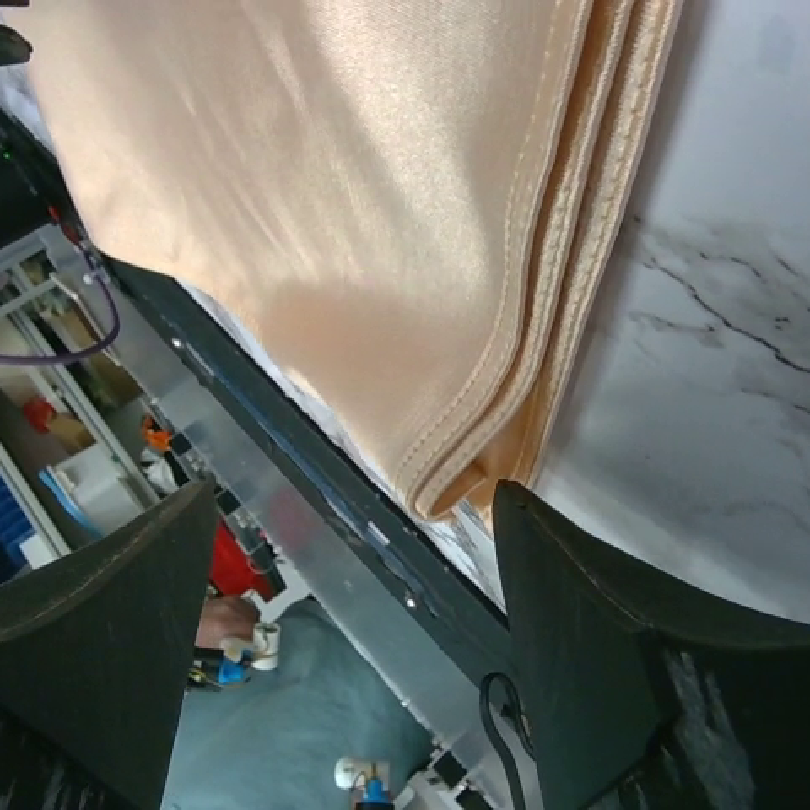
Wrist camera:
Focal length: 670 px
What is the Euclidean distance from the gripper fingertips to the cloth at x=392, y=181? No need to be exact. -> 7 centimetres
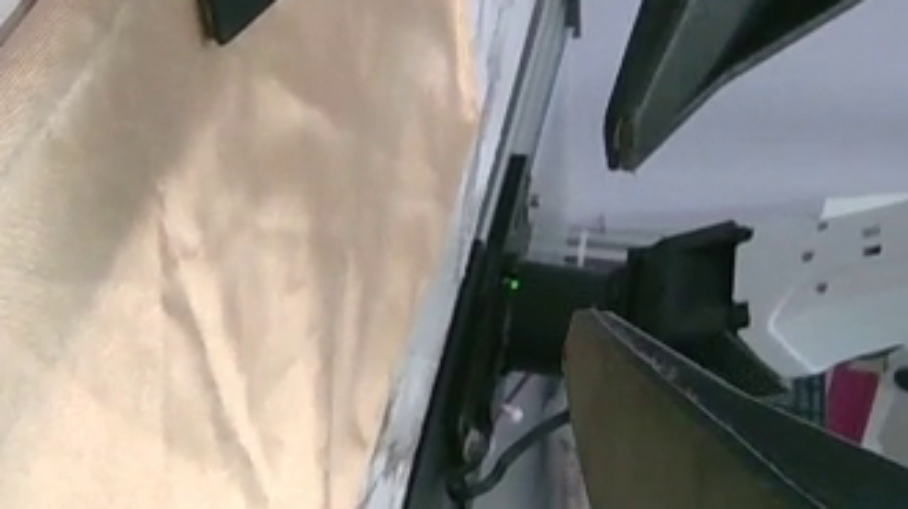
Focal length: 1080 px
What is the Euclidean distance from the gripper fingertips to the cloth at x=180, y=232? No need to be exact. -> 8 centimetres
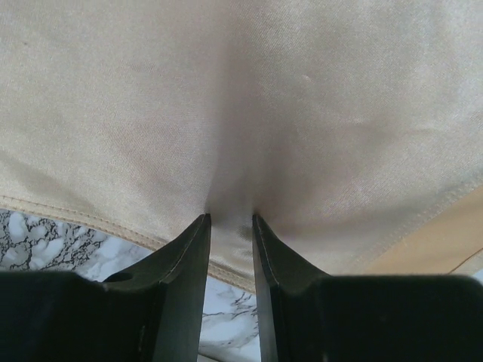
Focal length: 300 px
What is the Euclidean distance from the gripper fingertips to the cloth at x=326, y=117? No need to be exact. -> 7 centimetres
